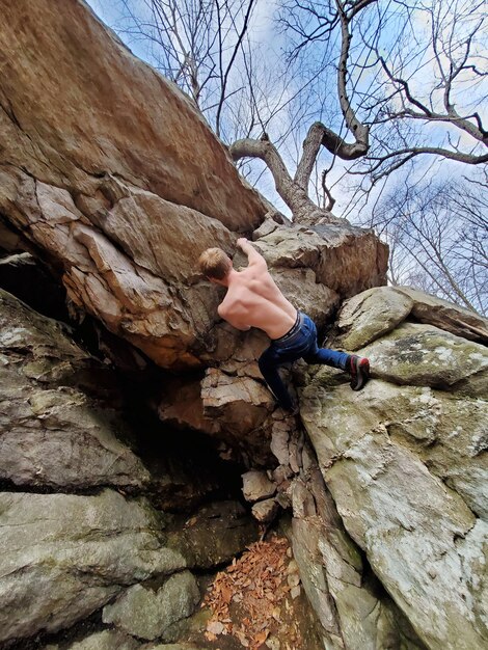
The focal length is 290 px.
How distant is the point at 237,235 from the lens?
16.8 feet

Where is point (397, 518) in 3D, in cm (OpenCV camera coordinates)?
(141, 178, 267)

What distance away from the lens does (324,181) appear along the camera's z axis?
29.1 feet

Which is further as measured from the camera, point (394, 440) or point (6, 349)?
point (6, 349)

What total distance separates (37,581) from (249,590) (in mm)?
2341

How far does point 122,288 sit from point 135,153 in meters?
1.99

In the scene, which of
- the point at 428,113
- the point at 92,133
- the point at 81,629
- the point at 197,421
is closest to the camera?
the point at 81,629

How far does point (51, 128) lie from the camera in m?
3.52

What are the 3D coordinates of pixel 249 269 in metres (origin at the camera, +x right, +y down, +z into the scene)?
(0.08, -0.73, 3.83)

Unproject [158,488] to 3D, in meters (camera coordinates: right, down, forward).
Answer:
(-1.23, 2.35, 4.18)

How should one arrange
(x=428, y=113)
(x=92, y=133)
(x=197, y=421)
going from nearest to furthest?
(x=92, y=133)
(x=197, y=421)
(x=428, y=113)

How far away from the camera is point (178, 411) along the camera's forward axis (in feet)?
15.7

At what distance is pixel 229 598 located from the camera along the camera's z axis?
3504mm

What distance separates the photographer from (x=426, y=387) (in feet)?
10.6

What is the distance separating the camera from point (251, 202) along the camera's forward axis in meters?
5.29

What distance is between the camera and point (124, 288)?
11.8 feet

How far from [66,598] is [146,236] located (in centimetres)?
403

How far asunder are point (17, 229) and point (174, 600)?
4806mm

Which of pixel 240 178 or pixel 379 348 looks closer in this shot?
pixel 379 348

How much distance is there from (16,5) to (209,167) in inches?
100

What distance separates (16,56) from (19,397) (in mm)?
3895

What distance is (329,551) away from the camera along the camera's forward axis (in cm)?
307

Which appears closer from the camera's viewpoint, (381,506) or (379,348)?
(381,506)
